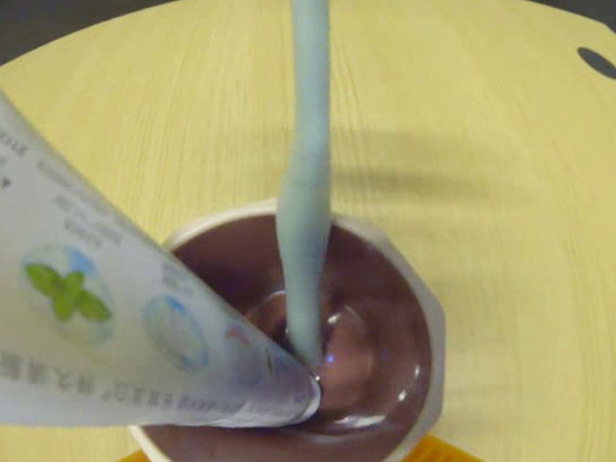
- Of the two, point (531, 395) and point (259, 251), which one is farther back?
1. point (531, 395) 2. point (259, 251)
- 1.
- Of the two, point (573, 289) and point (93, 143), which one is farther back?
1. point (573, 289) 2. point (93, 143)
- 2.
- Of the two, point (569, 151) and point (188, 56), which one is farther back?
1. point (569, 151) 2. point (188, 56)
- 2.
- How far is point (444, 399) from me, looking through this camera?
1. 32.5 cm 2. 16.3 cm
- 2.
